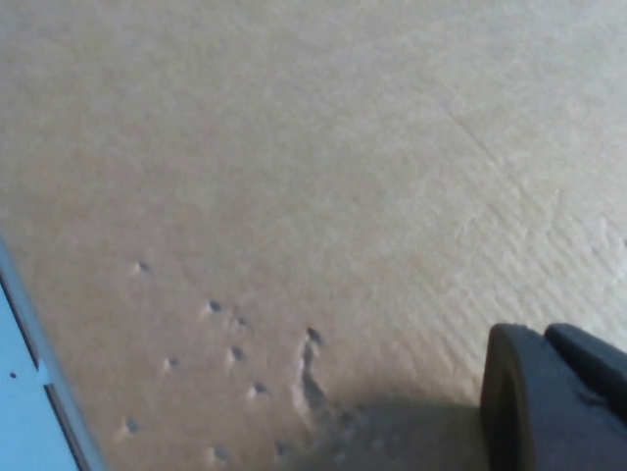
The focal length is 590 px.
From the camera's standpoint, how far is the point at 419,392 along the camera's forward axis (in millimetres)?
124

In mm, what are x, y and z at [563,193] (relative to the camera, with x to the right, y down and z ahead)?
(70, -14, 163)

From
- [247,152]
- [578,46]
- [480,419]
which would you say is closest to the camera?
[480,419]

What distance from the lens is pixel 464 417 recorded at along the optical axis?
0.403 feet

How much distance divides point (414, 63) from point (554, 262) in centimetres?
7.3

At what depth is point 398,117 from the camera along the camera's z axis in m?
0.167

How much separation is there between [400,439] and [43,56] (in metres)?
0.130

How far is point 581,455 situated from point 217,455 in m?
0.064

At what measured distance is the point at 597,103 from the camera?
0.187 meters

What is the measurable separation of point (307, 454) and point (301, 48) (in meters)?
0.116

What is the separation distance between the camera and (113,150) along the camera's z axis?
0.144 meters

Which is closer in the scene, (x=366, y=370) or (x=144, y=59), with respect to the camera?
(x=366, y=370)

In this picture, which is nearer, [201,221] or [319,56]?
[201,221]

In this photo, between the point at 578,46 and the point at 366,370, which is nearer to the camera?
the point at 366,370

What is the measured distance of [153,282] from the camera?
0.127 metres

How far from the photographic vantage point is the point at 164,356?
11.9 centimetres

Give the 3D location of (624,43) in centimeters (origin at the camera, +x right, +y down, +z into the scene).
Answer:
(11.1, -7.0, 21.0)

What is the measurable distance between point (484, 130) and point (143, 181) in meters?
0.096

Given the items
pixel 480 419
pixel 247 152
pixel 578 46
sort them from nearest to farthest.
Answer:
pixel 480 419, pixel 247 152, pixel 578 46

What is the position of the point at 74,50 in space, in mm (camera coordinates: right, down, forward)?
(-62, -52, 160)

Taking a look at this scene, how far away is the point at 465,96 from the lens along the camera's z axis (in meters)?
0.177

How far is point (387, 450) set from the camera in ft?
0.382

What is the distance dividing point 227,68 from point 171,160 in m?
0.037
